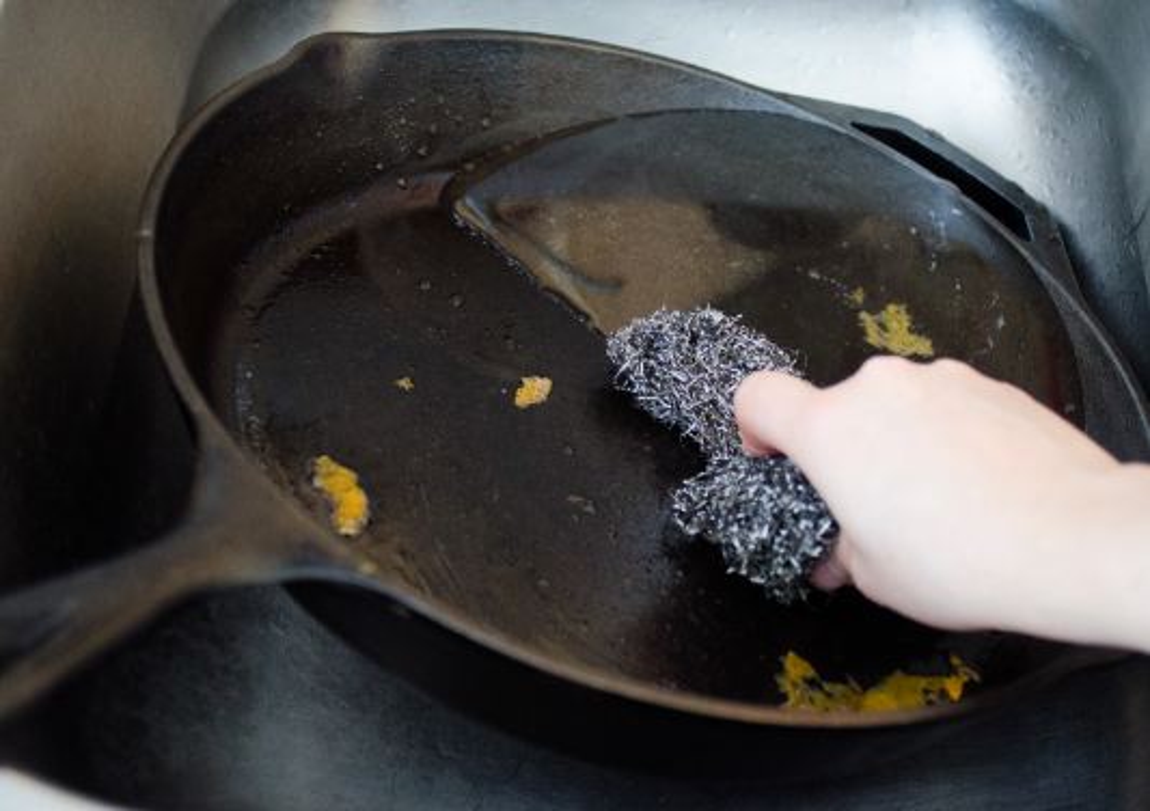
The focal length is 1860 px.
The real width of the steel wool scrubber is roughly 4 centimeters.
